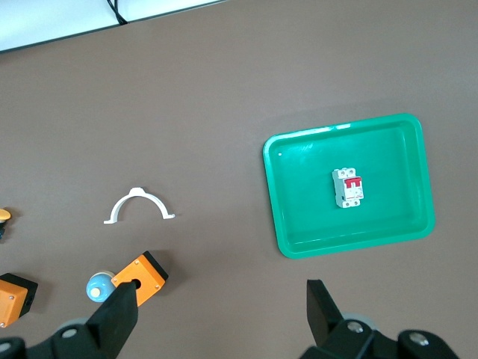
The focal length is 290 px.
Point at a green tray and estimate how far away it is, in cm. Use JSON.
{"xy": [384, 147], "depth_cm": 62.0}
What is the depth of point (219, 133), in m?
0.624
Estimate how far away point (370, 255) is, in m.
0.629
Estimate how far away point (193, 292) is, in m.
0.640
